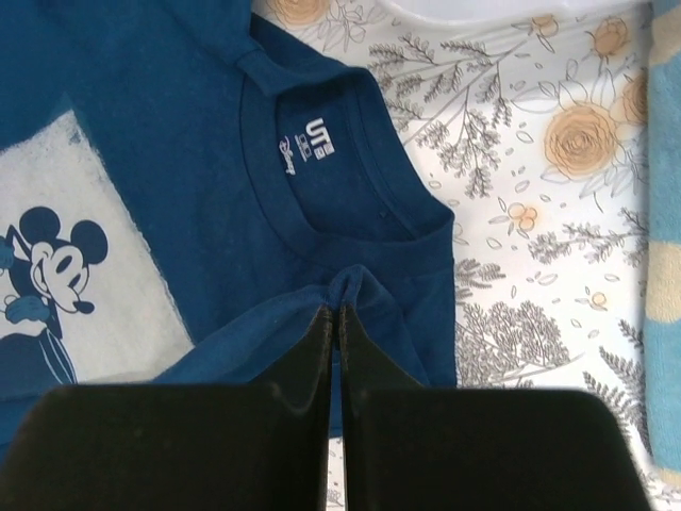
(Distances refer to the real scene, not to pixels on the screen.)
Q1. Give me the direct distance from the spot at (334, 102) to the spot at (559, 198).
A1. 14.1 cm.

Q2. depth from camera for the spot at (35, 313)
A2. 28.1 cm.

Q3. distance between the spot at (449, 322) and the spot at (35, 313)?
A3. 27.4 cm.

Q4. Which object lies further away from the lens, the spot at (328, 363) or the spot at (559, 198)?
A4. The spot at (559, 198).

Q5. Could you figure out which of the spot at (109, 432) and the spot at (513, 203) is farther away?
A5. The spot at (513, 203).

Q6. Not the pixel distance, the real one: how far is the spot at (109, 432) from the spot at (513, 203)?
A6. 24.6 cm.

